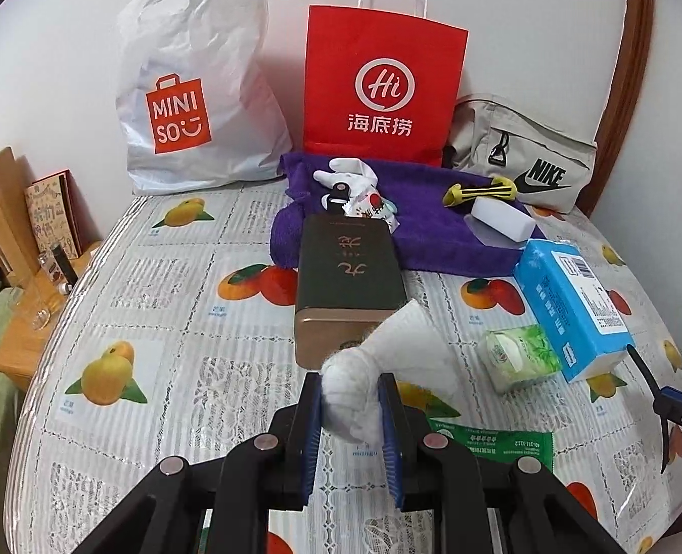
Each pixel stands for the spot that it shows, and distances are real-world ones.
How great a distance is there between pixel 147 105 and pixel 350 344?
1.267 ft

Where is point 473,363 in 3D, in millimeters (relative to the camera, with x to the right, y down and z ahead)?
(117, 75, 249)

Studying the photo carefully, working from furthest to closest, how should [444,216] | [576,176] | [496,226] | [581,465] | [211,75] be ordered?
[576,176] → [444,216] → [496,226] → [211,75] → [581,465]

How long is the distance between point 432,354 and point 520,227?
0.294m

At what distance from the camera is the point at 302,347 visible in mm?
212

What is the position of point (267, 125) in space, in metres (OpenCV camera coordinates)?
(-0.102, -0.210, 0.384)

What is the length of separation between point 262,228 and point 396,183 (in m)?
0.225

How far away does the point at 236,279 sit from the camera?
29.5 cm

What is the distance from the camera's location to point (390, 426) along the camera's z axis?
0.083 metres

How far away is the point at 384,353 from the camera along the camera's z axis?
130 mm

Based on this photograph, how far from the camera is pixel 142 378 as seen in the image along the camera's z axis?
0.675 ft

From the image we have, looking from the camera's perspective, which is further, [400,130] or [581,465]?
[400,130]

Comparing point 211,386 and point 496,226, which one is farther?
point 496,226

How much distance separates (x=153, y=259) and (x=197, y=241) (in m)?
0.057

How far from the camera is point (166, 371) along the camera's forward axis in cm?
21.4

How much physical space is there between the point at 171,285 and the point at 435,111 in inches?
16.85

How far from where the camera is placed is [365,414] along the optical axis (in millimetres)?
114

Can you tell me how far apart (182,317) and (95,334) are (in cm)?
9.9

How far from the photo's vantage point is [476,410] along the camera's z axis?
0.215 m

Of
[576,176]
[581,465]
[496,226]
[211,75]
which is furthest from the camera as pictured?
[576,176]

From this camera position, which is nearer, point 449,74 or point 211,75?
point 211,75

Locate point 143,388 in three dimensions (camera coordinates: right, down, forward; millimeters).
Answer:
(-159, 85, 200)

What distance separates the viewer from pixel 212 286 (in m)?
0.287
